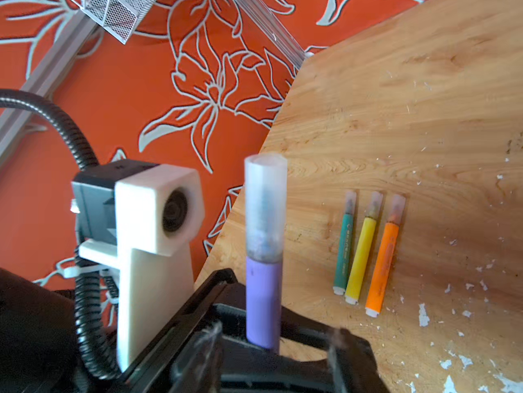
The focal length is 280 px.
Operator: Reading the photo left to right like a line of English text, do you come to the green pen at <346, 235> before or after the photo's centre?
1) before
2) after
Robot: 2
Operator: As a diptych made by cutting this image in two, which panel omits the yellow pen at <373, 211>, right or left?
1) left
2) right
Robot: 1
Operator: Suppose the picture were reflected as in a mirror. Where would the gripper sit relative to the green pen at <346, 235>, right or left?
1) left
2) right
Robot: 2
